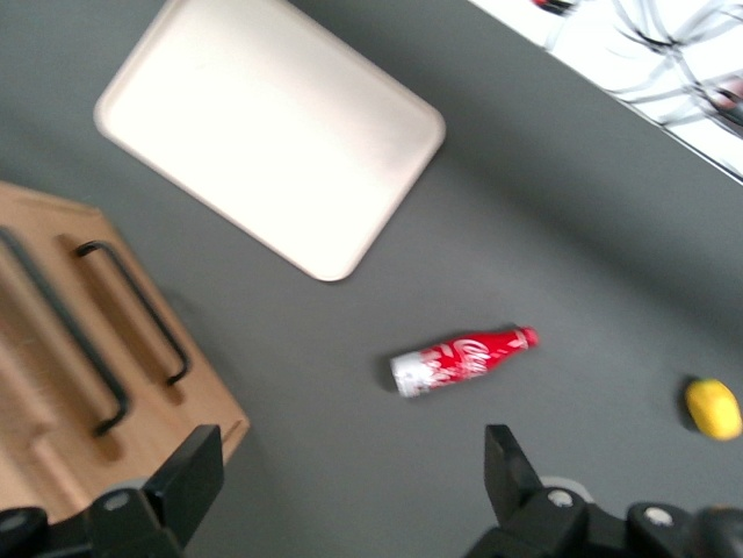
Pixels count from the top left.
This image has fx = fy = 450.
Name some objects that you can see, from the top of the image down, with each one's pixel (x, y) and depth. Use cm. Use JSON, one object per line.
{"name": "white rectangular tray", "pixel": [254, 109], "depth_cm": 58.3}
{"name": "red coca-cola bottle", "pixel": [461, 358], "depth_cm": 56.6}
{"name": "wooden cabinet", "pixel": [101, 380], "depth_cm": 31.8}
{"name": "yellow lemon", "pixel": [713, 407], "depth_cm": 59.6}

